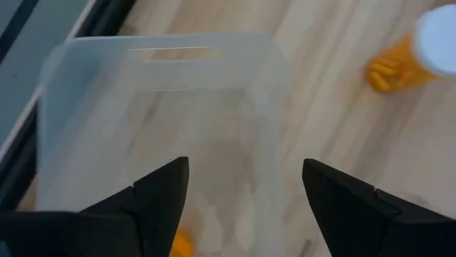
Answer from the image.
Viewed in portrait after an anticlockwise quarter-turn, does the bottle seen at (417, 61) lie toward the bottom or top?
Options: top | bottom
=> top
Suppose the robot wants the white cap seen at (434, 36) to leave its view as fast as possible. Should it rotate the camera left or right?
Options: left | right
=> left
Seen from the camera, would moving rightward make the gripper's sideways miss of the white cap seen at (434, 36) worse?
Options: yes | no
=> no
